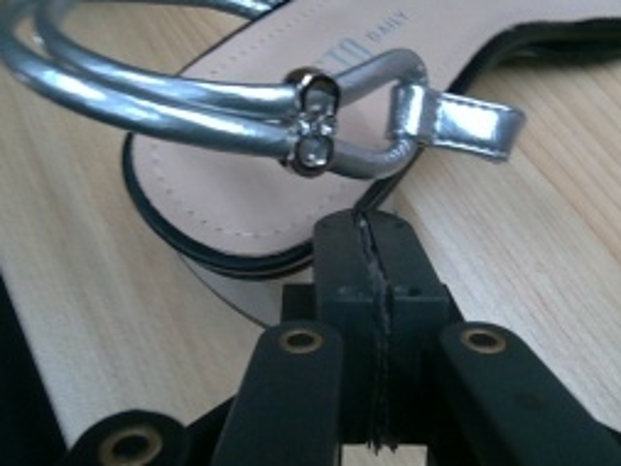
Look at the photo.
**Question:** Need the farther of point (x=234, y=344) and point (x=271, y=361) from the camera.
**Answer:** point (x=234, y=344)

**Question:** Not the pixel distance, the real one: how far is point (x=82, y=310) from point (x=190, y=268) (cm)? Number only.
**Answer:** 3.2

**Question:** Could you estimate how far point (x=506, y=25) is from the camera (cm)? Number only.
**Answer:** 15.6

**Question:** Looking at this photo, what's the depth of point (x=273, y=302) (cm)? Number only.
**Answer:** 13.7

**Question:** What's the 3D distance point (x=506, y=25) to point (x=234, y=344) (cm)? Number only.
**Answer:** 12.1

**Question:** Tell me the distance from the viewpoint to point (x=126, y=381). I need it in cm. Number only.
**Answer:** 14.3

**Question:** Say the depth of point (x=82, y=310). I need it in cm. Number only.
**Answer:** 15.0

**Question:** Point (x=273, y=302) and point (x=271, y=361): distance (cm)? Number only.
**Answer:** 7.1

